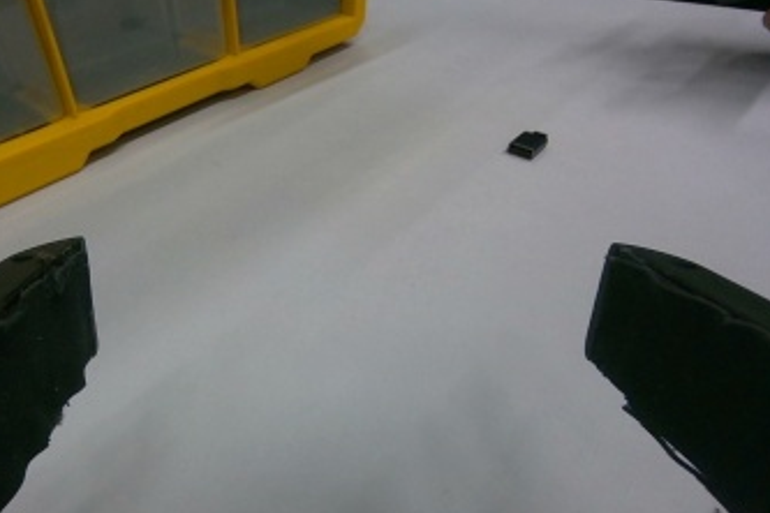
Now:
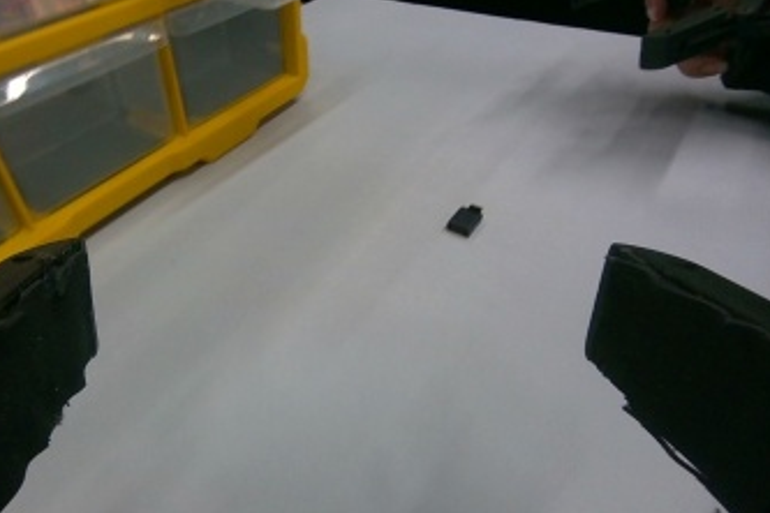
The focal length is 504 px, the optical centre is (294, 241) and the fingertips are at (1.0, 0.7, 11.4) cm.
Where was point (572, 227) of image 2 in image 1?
[641, 155]
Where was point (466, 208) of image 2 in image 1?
[530, 133]
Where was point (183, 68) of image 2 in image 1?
out of view
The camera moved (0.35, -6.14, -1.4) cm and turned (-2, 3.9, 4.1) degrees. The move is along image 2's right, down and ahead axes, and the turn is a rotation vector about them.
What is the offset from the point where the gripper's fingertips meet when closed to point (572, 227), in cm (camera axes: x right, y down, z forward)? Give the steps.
In image 1: (641, 155)
Lens distortion: small
Corrected for the turn = (641, 155) rotated by (2, -3.9, -4.1) degrees = (588, 118)
Parallax in y = 118 − 227 = -109 px
Pixels from centre = 118 − 241 = -123 px
Depth = (focal length × move down − pixels from centre × move ahead) ÷ parallax = (504 × (-6.14) − (-123) × (-1.4)) ÷ (-109) = (-3094.56 − 172.2) ÷ (-109) = -3266.76 ÷ (-109) = 30.0 cm
Right of the camera = (x − centre x) × depth ÷ focal length = (572 − 294) × 30.0 ÷ 504 = 16.5 cm
Down from the camera = (y − centre y) × depth ÷ focal length = (227 − 241) × 30.0 ÷ 504 = -0.8 cm
From the fingertips = (right, down, depth) − fingertips = (16.5, -0.8, 30.0) − (1.0, 0.7, 11.4) = (15.5, -1.5, 18.6) cm
Would closing now pinch that exact spot? no
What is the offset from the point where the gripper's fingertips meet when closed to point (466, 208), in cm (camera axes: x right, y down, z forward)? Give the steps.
In image 1: (530, 133)
Lens distortion: small
Corrected for the turn = (530, 133) rotated by (2, -3.9, -4.1) degrees = (483, 103)
Parallax in y = 103 − 208 = -105 px
Pixels from centre = 103 − 241 = -138 px
Depth = (focal length × move down − pixels from centre × move ahead) ÷ parallax = (504 × (-6.14) − (-138) × (-1.4)) ÷ (-105) = (-3094.56 − 193.2) ÷ (-105) = -3287.76 ÷ (-105) = 31.3 cm
Right of the camera = (x − centre x) × depth ÷ focal length = (466 − 294) × 31.3 ÷ 504 = 10.7 cm
Down from the camera = (y − centre y) × depth ÷ focal length = (208 − 241) × 31.3 ÷ 504 = -2.0 cm
From the fingertips = (right, down, depth) − fingertips = (10.7, -2.0, 31.3) − (1.0, 0.7, 11.4) = (9.7, -2.7, 19.9) cm
Would closing now pinch that exact spot? no
